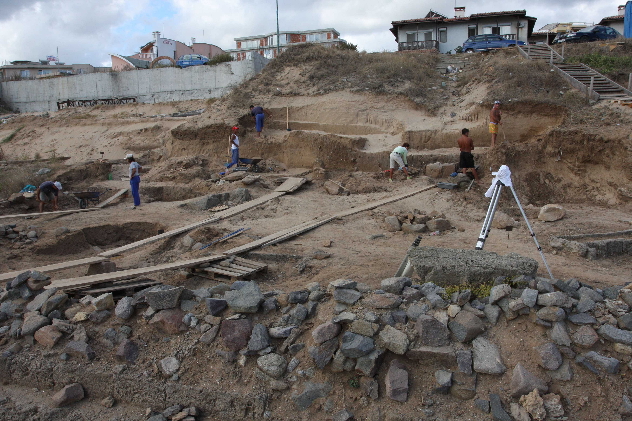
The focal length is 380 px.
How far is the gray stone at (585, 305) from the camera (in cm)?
322.9
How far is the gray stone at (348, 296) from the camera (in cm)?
372.1
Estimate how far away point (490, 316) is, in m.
3.37
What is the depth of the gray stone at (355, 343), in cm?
326.6
